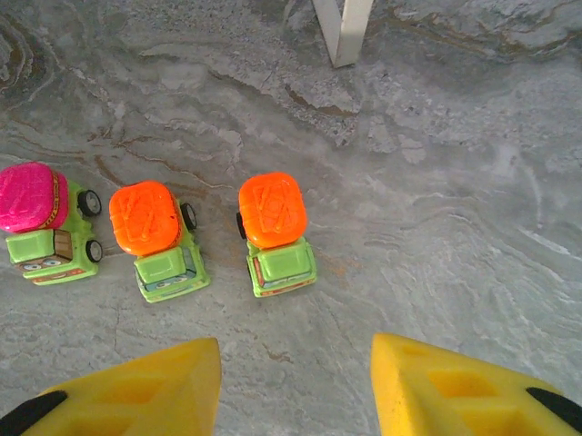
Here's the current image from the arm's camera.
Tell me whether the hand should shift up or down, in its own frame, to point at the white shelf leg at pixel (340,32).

up

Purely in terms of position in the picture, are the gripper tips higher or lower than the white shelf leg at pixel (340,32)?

lower

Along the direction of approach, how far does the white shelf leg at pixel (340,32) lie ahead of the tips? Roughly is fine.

approx. 4 inches

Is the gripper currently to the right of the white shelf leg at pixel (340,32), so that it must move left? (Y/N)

N

